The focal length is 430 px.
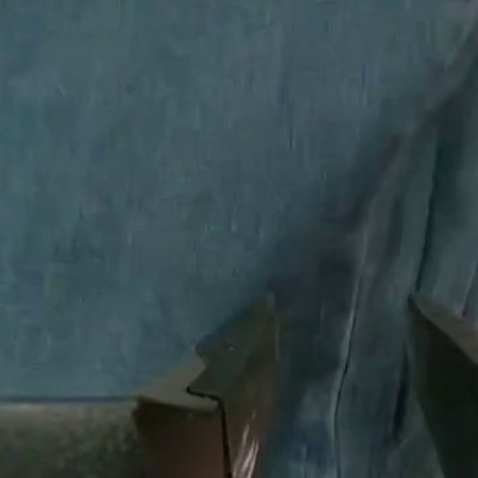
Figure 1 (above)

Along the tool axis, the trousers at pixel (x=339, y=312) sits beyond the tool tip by 1.9 centimeters.
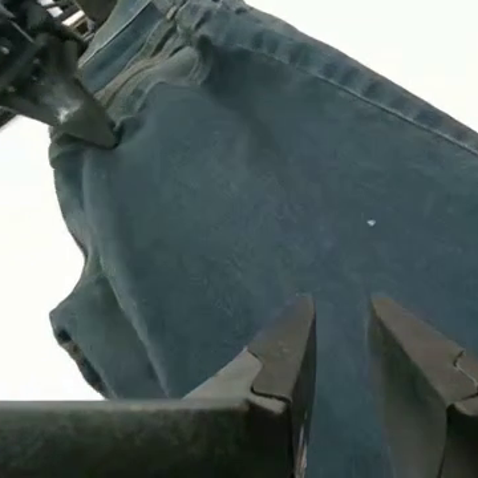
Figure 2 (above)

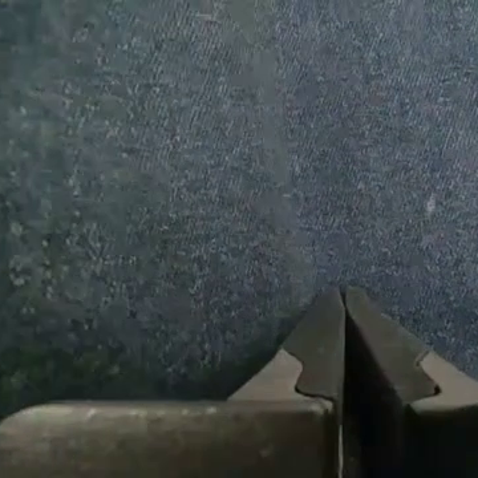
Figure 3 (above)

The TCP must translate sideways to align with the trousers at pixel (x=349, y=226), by 0.3 centimeters to the right.
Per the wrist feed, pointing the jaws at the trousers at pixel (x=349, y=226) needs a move up.
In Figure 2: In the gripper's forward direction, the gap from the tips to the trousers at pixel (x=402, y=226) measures 12.8 centimeters.
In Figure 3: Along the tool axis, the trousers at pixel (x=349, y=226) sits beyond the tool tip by 0.8 centimeters.
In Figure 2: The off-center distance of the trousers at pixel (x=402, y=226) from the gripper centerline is 4.7 centimeters to the right.
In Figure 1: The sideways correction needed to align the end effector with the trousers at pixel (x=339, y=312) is 0.2 centimeters to the right.
